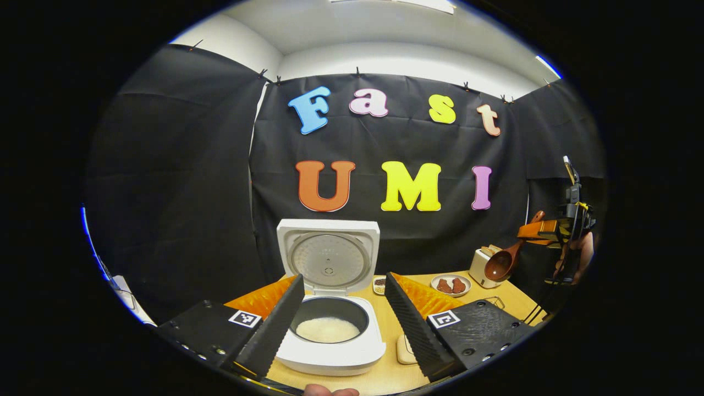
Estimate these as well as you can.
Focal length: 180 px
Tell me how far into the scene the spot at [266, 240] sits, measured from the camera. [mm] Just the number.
956
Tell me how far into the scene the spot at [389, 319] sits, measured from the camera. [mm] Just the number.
451
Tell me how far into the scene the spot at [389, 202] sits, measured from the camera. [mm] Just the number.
921
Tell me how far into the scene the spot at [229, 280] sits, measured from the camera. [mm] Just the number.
697
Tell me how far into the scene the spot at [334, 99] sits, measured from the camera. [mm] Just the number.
885
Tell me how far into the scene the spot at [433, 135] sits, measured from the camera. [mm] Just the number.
850
